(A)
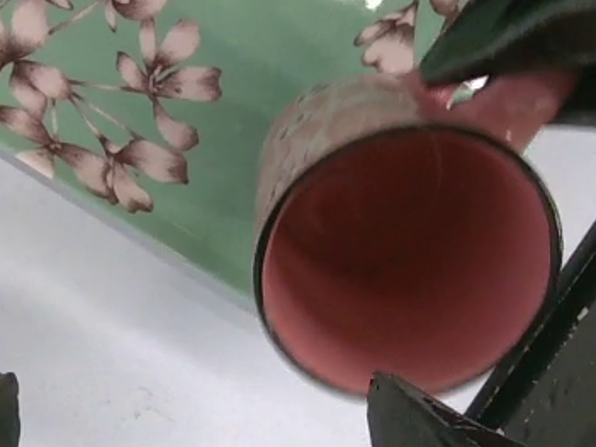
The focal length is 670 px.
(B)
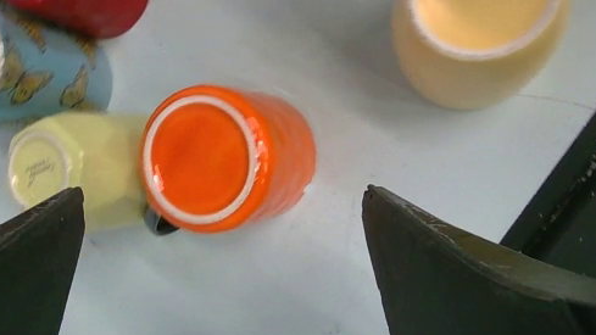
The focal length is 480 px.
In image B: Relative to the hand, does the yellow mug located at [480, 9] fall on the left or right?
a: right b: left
a

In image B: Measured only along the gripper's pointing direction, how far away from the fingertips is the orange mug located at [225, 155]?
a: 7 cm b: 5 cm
a

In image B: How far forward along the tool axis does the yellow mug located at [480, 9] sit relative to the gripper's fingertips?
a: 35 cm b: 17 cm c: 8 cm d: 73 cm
c

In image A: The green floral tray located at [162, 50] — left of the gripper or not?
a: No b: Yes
b

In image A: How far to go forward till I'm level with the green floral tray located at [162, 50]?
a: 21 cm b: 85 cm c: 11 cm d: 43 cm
a

